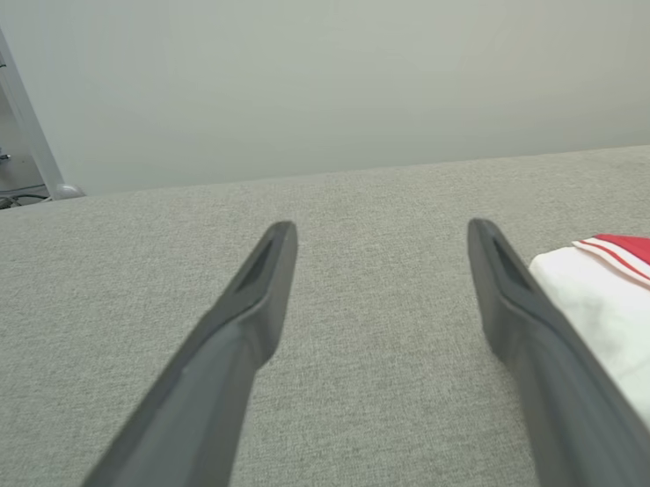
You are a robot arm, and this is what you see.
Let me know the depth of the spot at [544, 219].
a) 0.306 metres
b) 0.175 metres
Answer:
a) 0.306 metres
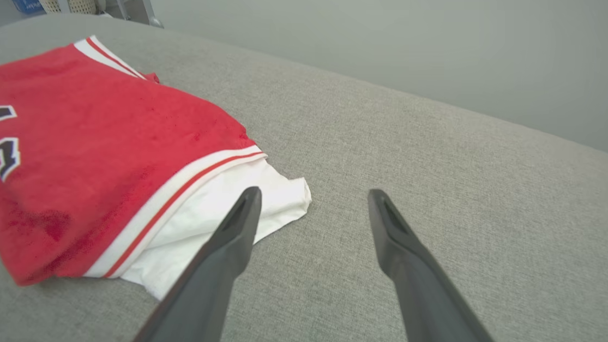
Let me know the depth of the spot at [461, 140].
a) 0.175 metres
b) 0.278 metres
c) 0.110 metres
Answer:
b) 0.278 metres
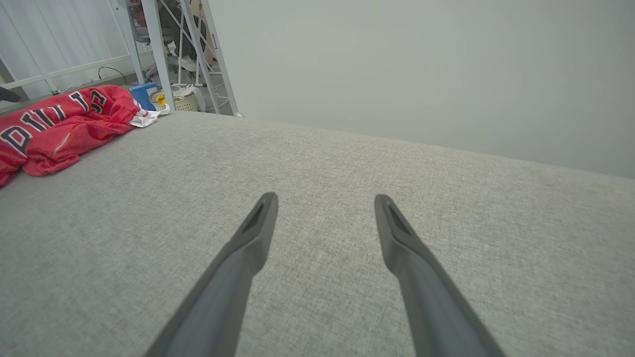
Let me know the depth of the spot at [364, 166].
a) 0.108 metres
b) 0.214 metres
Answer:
b) 0.214 metres
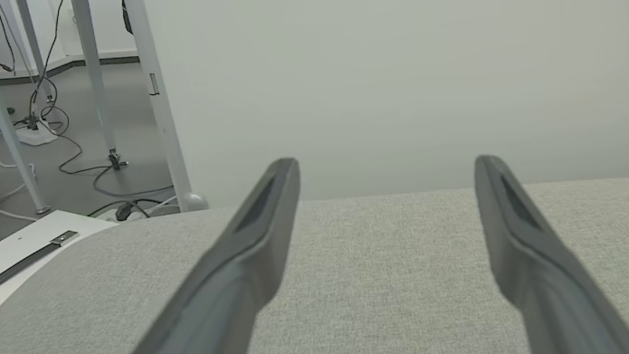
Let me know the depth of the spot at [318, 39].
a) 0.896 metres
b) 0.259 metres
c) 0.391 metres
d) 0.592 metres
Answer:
d) 0.592 metres
